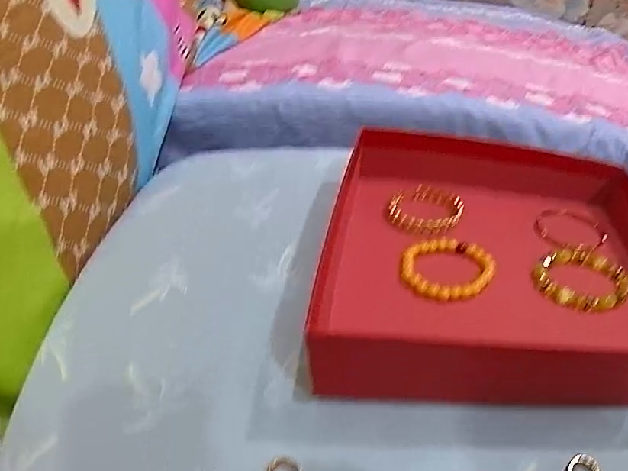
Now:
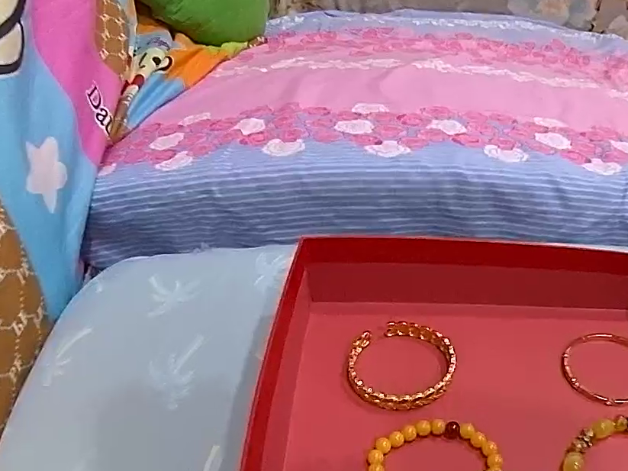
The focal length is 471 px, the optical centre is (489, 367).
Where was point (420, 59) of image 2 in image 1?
[435, 37]
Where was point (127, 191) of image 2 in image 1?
[207, 102]
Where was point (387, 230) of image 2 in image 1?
hidden
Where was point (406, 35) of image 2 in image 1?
[421, 18]
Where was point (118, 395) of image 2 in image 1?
[209, 221]
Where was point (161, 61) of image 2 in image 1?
[218, 17]
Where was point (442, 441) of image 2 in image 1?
[452, 251]
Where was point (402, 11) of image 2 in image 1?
out of view
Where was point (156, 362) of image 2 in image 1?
[240, 204]
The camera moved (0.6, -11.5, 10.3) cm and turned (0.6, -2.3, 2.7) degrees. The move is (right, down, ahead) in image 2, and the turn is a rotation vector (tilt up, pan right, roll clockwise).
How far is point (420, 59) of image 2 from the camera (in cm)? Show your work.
Match in image 1: (435, 37)
Lens distortion: too large to triangulate
Depth by eye ≈ 58.2 cm
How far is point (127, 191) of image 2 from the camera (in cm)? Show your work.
Match in image 1: (207, 102)
Lens distortion: too large to triangulate
Depth by eye ≈ 29.0 cm
